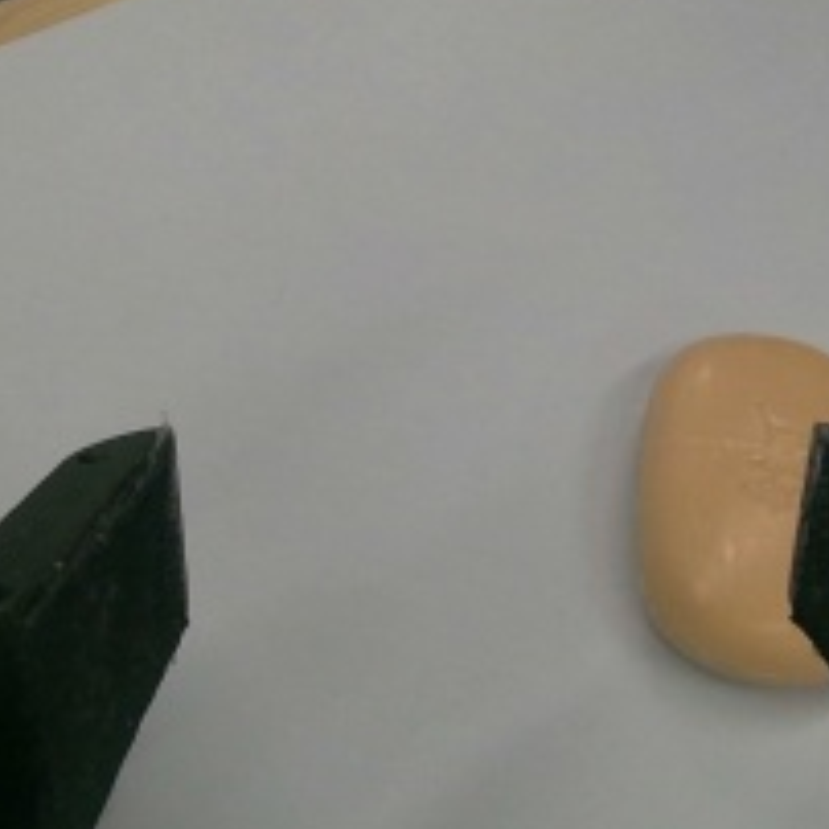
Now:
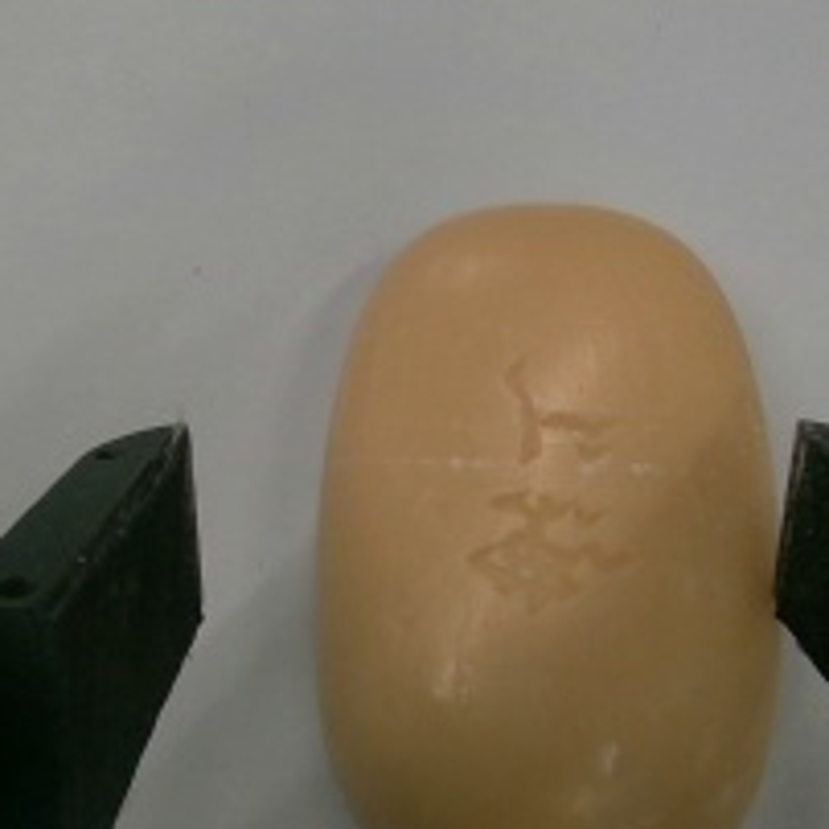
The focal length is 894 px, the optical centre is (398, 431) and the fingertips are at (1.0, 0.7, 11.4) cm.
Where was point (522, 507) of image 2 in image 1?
[764, 467]
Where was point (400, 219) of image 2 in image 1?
[665, 338]
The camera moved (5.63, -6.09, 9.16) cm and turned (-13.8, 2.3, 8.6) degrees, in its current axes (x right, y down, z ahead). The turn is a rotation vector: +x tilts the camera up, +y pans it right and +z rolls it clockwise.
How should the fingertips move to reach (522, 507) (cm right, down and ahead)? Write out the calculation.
Match in image 1: (764, 467)
Lens distortion: small
Without the rotation = (764, 467) rotated by (13.8, -2.3, -8.6) degrees = (717, 197)
Parallax in y = 197 - 507 = -310 px
Pixels from centre = 197 - 431 = -234 px
Depth = (focal length * move down - pixels from centre * move ahead) / parallax = (894 * (-6.09) - (-234) * 9.16) / (-310) = (-5444.46 - (-2143.44)) / (-310) = -3301.02 / (-310) = 10.6 cm
Right of the camera = (x - centre x) * depth / focal length = (522 - 398) * 10.6 / 894 = 1.5 cm
Down from the camera = (y - centre y) * depth / focal length = (507 - 431) * 10.6 / 894 = 0.9 cm
From the fingertips = (right, down, depth) - fingertips = (1.5, 0.9, 10.6) - (1.0, 0.7, 11.4) = (0.5, 0.2, -0.8) cm
Between the fingers? yes
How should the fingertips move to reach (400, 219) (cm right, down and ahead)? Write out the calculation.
Match in image 1: (665, 338)
Lens distortion: small
Without the rotation = (665, 338) rotated by (13.8, -2.3, -8.6) degrees = (607, 74)
Parallax in x = 607 - 400 = 207 px
Pixels from centre = 607 - 398 = 209 px
Depth = (focal length * move right - pixels from centre * move ahead) / parallax = (894 * 5.63 - 209 * 9.16) / 207 = (5033.22 - 1914.44) / 207 = 3118.78 / 207 = 15.1 cm
Right of the camera = (x - centre x) * depth / focal length = (400 - 398) * 15.1 / 894 = 0.0 cm
Down from the camera = (y - centre y) * depth / focal length = (219 - 431) * 15.1 / 894 = -3.6 cm
From the fingertips = (right, down, depth) - fingertips = (0.0, -3.6, 15.1) - (1.0, 0.7, 11.4) = (-1.0, -4.3, 3.7) cm
Between the fingers? no
